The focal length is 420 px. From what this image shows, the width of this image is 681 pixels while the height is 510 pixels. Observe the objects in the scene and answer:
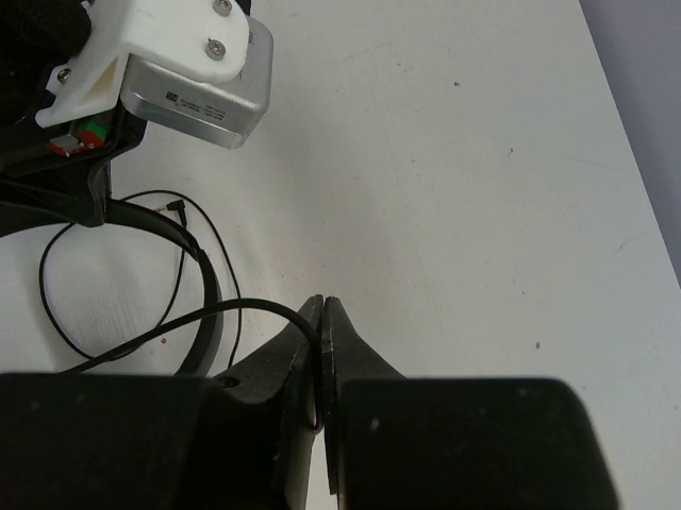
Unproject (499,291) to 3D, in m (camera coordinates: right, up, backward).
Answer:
(0.161, -0.031, -0.421)

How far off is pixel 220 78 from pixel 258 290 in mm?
247

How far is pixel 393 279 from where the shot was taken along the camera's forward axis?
1.283ft

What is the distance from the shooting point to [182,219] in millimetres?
343

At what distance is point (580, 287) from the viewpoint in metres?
0.449

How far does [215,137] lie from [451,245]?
0.307 meters

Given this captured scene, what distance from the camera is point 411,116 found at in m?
0.415

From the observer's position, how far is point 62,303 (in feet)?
1.036

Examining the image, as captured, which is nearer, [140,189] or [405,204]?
[140,189]

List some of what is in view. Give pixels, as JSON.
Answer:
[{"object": "cord", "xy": [236, 304]}]

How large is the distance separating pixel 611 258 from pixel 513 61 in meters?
0.247

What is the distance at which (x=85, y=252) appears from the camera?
0.324 meters

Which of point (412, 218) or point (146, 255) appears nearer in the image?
point (146, 255)

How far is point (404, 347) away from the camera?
0.387 meters

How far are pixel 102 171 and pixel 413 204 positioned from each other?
275 mm

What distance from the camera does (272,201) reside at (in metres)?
0.368

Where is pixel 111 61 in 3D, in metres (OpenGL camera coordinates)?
(-0.070, 0.061, -0.126)

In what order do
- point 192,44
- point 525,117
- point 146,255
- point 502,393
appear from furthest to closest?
point 525,117 > point 146,255 > point 192,44 > point 502,393
